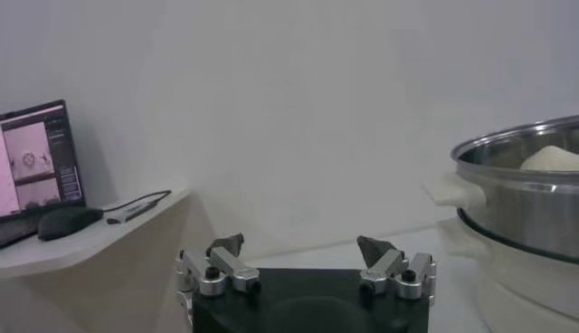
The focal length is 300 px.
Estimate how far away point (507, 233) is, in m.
0.277
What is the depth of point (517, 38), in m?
0.573
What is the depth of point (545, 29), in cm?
56.5
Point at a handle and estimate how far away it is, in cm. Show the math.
Pixel: (450, 191)
Edge pixels: (423, 186), (484, 194)
Span in the image = √((484 - 423)² + (194 - 186)²) = 62 px
True span ≈ 6.5 cm
Depth = focal length × true span / span in the image = 300 × 6.5 / 62 = 31.5 cm
